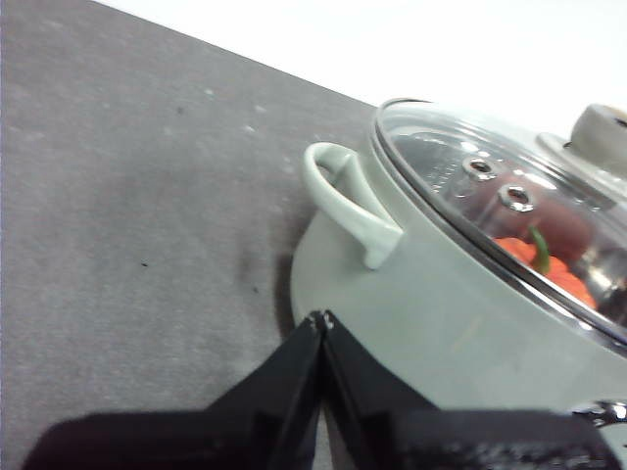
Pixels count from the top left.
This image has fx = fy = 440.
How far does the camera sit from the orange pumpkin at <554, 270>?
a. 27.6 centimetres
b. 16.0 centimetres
a
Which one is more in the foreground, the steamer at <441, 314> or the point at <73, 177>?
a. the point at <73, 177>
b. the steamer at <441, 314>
b
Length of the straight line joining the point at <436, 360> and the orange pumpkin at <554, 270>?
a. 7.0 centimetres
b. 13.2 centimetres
b
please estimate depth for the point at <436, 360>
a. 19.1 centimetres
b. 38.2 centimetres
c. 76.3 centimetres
a
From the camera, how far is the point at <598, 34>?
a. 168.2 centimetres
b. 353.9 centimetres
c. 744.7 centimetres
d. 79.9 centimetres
d
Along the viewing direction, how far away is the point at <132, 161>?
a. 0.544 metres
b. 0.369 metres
b
